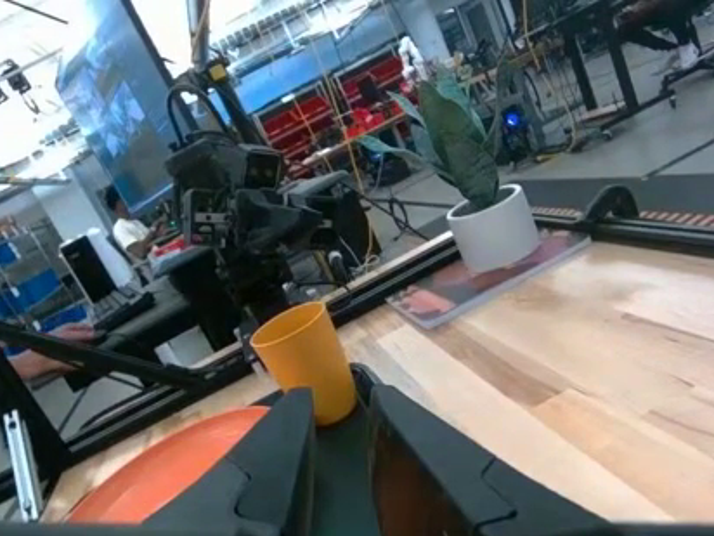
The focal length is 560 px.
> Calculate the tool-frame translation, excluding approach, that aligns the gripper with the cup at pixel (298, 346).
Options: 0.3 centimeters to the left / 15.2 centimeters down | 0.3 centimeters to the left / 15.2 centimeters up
0.3 centimeters to the left / 15.2 centimeters down
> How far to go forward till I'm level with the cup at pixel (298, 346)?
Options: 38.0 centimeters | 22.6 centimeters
38.0 centimeters
